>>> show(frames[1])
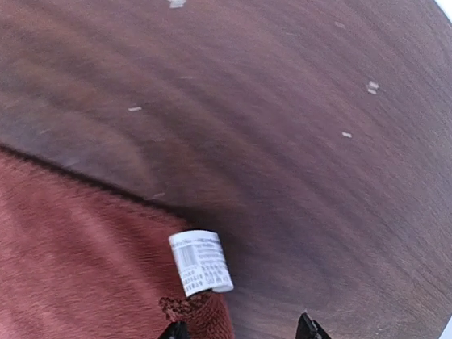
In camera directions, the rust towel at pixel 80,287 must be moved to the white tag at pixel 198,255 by 56 millimeters right, 19 millimeters up and 1 millimeter forward.
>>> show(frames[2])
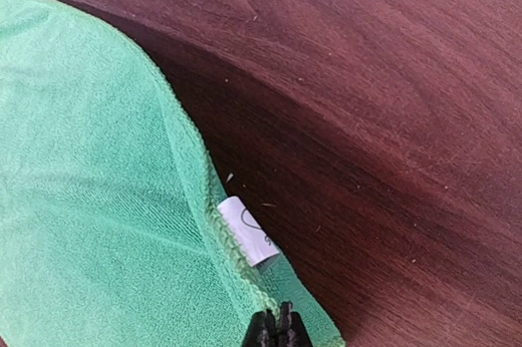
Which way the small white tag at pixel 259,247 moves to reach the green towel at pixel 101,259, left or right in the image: left.
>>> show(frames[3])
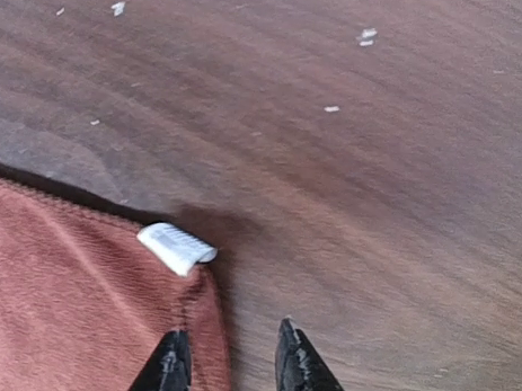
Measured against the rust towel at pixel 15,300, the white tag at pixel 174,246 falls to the right in the image.
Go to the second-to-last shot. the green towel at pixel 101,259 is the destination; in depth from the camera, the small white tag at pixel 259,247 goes farther
